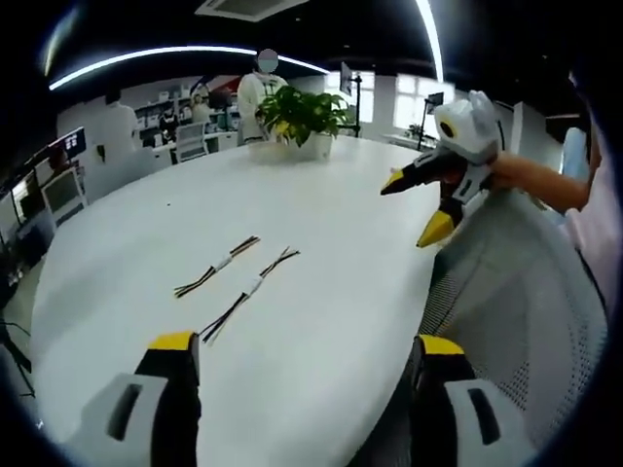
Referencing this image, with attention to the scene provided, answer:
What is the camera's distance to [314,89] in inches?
198.11

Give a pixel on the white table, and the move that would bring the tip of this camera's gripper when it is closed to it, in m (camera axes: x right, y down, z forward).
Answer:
[321,224], offset (0.024, -0.081, 0.248)

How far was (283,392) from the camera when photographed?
141 mm

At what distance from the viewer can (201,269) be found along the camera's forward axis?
26.3 cm

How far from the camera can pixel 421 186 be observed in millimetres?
613

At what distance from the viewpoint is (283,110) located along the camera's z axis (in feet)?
2.185

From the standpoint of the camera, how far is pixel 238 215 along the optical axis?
0.394 m

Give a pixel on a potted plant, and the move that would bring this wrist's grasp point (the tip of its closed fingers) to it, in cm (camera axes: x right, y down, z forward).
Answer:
(300, 119), offset (-3.3, -50.5, 54.7)

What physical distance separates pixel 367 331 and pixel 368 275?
86 millimetres

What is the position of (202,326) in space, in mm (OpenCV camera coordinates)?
(-117, 93, 189)

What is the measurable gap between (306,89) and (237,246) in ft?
22.126

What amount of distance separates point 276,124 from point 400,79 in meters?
5.453

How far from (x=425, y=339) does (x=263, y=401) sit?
13.8 centimetres

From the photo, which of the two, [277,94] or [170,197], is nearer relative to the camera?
[170,197]

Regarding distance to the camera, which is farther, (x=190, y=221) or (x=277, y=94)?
(x=277, y=94)

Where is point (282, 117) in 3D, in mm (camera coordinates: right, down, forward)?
(-104, -476, 683)

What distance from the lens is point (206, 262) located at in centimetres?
27.6

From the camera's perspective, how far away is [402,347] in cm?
17.6

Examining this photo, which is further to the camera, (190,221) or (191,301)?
(190,221)
